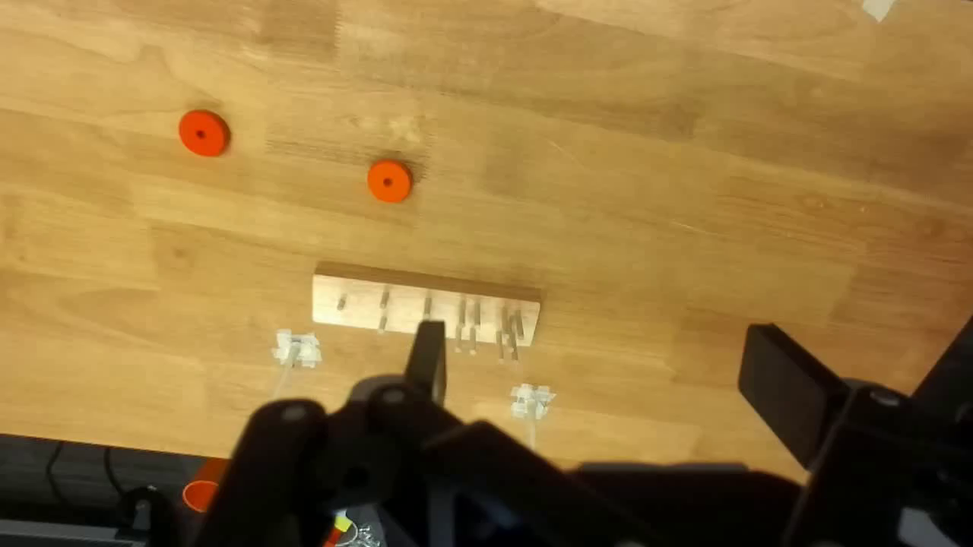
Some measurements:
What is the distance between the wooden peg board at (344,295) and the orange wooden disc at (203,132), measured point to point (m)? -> 0.178 meters
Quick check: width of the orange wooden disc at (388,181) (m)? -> 0.037 meters
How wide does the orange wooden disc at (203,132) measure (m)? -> 0.038 meters
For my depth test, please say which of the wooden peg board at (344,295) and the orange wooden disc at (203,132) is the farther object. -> the wooden peg board
